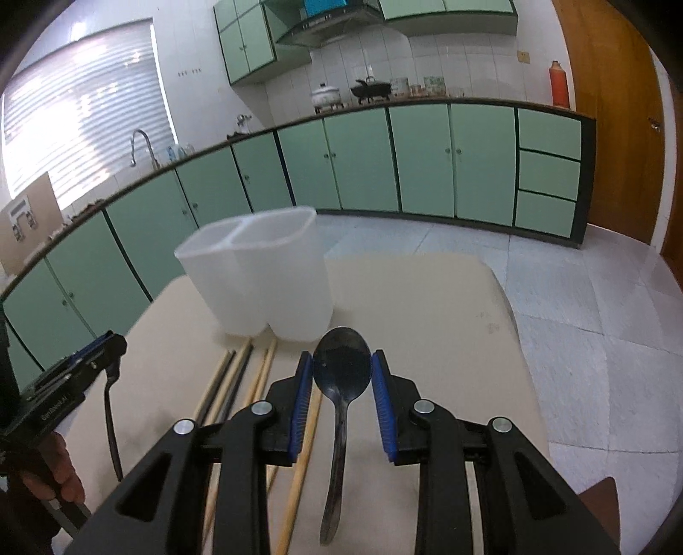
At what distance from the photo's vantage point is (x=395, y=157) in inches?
55.37

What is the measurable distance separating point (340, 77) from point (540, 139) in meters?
1.642

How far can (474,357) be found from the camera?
0.699ft

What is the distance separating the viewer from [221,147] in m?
1.393

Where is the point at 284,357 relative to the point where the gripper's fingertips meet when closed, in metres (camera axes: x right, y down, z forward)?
(-0.061, 0.033, 0.131)

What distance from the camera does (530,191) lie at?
3.476 feet

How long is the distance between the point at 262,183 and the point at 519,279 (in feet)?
5.787

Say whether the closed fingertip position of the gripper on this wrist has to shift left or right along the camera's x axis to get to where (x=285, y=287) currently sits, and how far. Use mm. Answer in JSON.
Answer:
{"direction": "left", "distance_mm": 49}

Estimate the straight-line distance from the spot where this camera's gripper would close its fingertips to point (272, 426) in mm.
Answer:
63

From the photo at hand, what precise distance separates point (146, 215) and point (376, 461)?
5.090 ft

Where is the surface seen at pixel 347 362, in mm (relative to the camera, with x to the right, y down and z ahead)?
(3, 34, 121)

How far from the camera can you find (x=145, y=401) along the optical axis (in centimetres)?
23.1

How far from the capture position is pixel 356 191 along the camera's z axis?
5.640ft

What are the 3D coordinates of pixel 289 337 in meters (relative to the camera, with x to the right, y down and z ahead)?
(-0.055, 0.049, 0.270)

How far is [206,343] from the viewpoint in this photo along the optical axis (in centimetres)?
29.8

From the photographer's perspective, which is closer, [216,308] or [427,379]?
[427,379]

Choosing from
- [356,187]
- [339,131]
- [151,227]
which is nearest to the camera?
[151,227]

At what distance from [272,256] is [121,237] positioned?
142.0 cm

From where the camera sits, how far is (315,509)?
0.445 ft

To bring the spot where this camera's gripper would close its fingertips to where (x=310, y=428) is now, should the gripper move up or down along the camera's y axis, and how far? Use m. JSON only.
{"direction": "down", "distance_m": 0.076}

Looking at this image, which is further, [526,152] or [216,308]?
[526,152]

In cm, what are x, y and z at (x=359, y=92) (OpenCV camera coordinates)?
(11.9, -133.0, 138.3)

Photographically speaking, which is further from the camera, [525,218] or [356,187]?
[356,187]

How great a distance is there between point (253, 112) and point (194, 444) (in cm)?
275.5

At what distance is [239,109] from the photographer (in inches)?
73.78

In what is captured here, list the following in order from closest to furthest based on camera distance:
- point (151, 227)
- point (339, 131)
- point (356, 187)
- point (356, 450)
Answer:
point (356, 450) < point (151, 227) < point (339, 131) < point (356, 187)

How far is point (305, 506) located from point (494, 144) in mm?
1509
